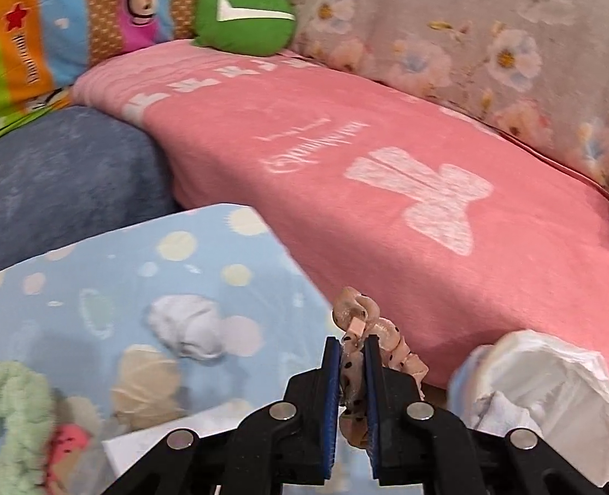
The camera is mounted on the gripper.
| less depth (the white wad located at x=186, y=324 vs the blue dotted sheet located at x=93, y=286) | the white wad |
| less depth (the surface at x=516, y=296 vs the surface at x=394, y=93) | the surface at x=516, y=296 |
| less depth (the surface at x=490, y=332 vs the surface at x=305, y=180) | the surface at x=490, y=332 |
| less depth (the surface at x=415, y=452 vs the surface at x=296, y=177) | the surface at x=415, y=452 |
